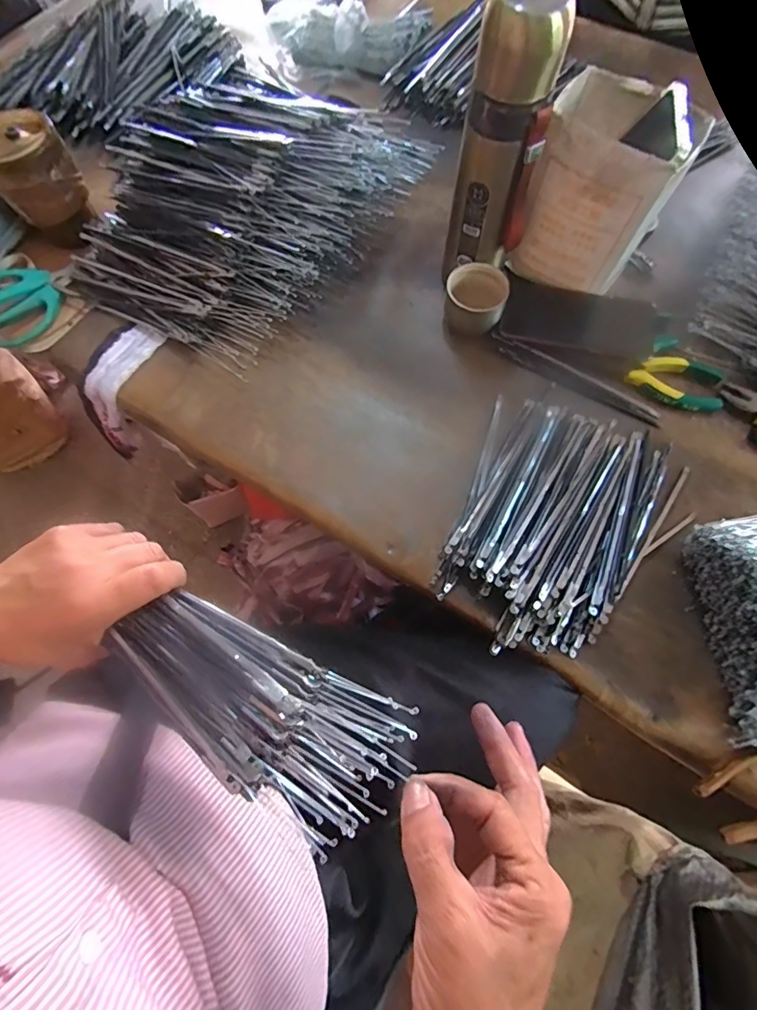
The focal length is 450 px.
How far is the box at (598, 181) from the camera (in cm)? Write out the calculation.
Endpoints: (645, 80), (578, 292)
Real span ~ 22.2 cm
Span in pixels = sqrt((645 - 578)**2 + (292 - 80)**2) = 222 px
Distance from the camera = focal length * real span / span in pixels = 450 * 22.2 / 222 = 45.0 cm
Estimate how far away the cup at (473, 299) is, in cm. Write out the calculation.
Endpoints: (476, 262), (476, 336)
Real span ~ 7.9 cm
Span in pixels = 336 - 262 = 74 px
Distance from the camera = focal length * real span / span in pixels = 450 * 7.9 / 74 = 48.0 cm
